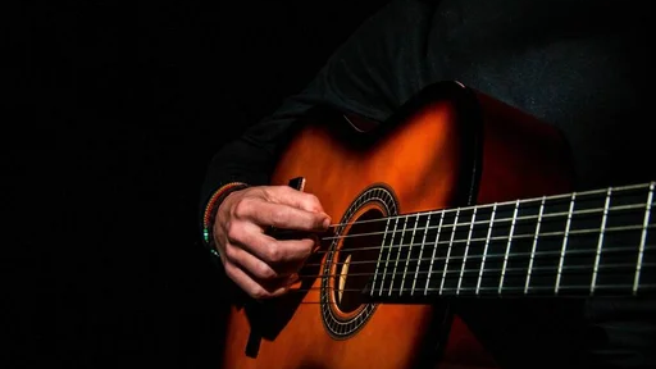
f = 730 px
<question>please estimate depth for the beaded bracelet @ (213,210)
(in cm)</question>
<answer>The beaded bracelet @ (213,210) sits about 73 cm away.</answer>
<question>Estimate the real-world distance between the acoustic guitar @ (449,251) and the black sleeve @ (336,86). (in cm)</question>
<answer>Straight line: 38 cm.</answer>
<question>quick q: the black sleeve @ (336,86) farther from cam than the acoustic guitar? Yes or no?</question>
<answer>Yes</answer>
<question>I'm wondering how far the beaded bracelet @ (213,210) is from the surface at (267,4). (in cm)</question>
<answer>Somewhere around 32 cm.</answer>
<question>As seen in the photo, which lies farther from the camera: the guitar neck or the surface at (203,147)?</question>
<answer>The surface at (203,147), it's more distant.</answer>
